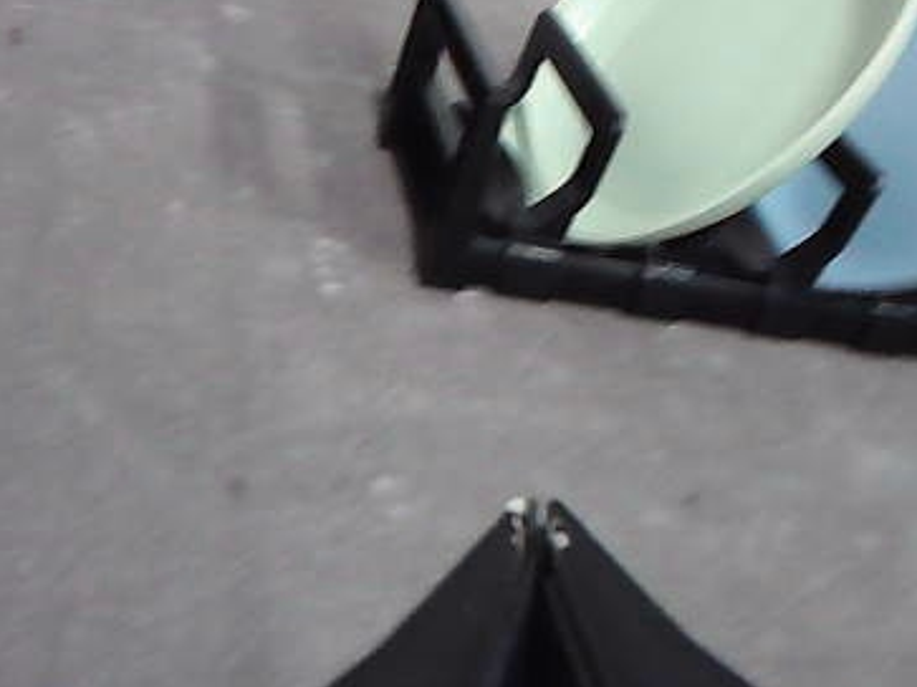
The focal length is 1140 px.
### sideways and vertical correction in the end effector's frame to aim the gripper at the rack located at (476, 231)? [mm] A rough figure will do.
left 22 millimeters, then down 46 millimeters

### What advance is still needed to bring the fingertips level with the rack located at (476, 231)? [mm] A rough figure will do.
281 millimeters

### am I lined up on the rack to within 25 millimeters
no

